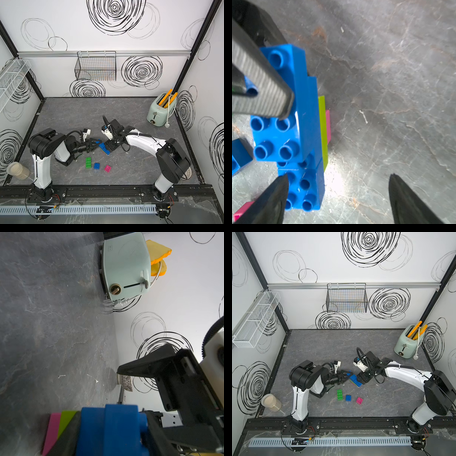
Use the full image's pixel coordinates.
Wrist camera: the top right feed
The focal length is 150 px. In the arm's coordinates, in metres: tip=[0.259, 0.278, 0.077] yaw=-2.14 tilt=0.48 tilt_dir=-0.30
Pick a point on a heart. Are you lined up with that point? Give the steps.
Heart: pixel (292, 136)
Going straight down, the gripper lands at: (348, 148)
Gap right in the image ≈ -0.027 m
Gap up in the image ≈ 0.030 m
Image right, in the arm's axes = (cos(yaw), sin(yaw)) = (cos(-2.14), sin(-2.14)) = (-0.539, -0.842)
Image up, in the arm's axes = (-sin(yaw), cos(yaw)) = (0.842, -0.539)
Move = gap right × image right + gap up × image up = -0.027 × (-0.539, -0.842) + 0.030 × (0.842, -0.539) = (0.040, 0.007) m
Goal = tip + move = (0.259, 0.278) + (0.040, 0.007) = (0.299, 0.285) m
Length of the move = √(0.040² + 0.007²) = 0.041 m
Lined up (within 0.02 m)? 0.041 ≥ 0.02, so no
